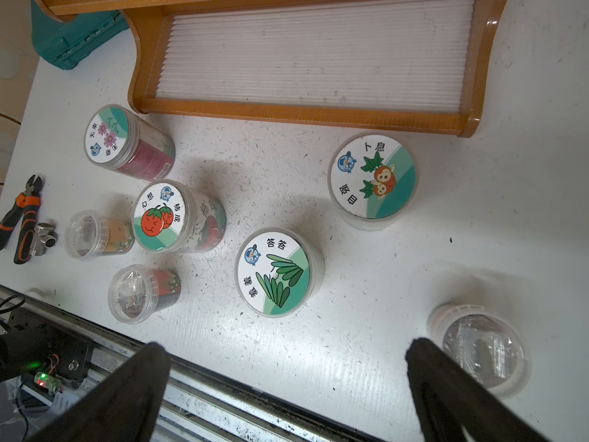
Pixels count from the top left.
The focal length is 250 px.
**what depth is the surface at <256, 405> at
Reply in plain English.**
Around 12.6in.

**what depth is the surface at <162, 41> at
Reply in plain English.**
Around 16.4in.

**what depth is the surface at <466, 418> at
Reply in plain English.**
Around 2.7in.

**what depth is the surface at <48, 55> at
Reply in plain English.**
Around 17.4in.

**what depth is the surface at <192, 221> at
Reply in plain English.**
Around 11.3in.

